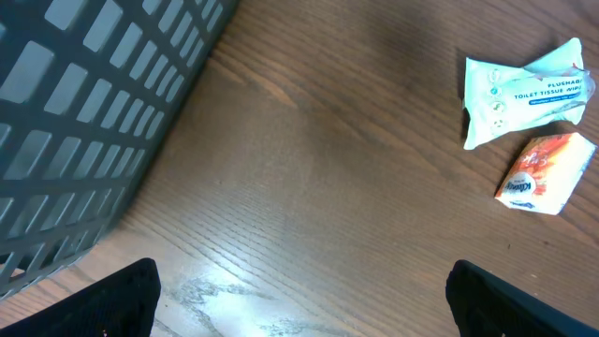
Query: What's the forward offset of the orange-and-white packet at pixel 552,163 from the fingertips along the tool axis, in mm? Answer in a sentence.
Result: Only counting the approach direction, the orange-and-white packet at pixel 552,163 is forward of the fingertip plane by 170 mm.
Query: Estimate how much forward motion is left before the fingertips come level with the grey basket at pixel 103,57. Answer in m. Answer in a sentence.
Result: The gripper's remaining advance to be level with the grey basket at pixel 103,57 is 0.102 m.
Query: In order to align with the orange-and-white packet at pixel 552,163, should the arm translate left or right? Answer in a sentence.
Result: The lateral correction needed for the orange-and-white packet at pixel 552,163 is to the right.
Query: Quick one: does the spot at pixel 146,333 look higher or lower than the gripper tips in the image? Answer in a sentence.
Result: The spot at pixel 146,333 is lower in the image.
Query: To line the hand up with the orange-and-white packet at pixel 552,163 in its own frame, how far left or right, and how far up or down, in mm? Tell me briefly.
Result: Shift 222 mm to the right and 40 mm down.
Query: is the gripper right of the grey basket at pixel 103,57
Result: yes
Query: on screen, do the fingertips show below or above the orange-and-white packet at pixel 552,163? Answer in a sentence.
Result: In the 2D image, the fingertips are below the orange-and-white packet at pixel 552,163.
